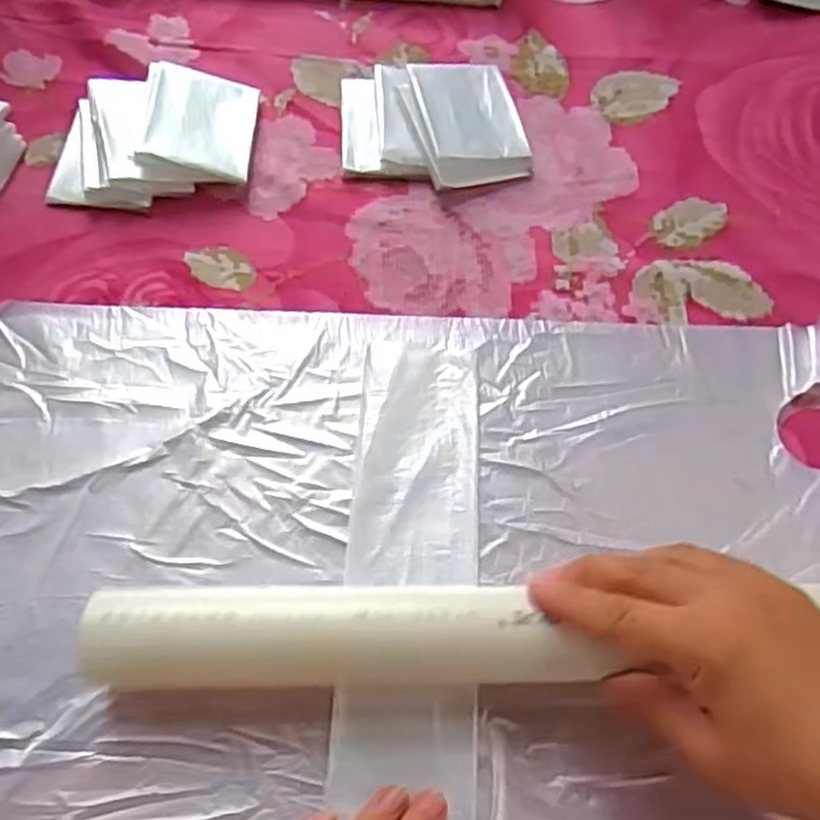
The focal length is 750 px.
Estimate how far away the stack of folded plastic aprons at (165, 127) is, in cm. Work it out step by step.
Endpoints: (64, 141), (253, 140)
Physical span ≈ 11.6 cm
Apparent span = √((253 − 64)² + (141 − 140)²) = 189 px
Depth = focal length × physical span / apparent span = 750 × 11.6 / 189 = 46.0 cm
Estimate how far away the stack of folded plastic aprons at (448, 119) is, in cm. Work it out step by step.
Endpoints: (342, 126), (524, 128)
Physical span ≈ 11.5 cm
Apparent span = √((524 − 342)² + (128 − 126)²) = 182 px
Depth = focal length × physical span / apparent span = 750 × 11.5 / 182 = 47.4 cm
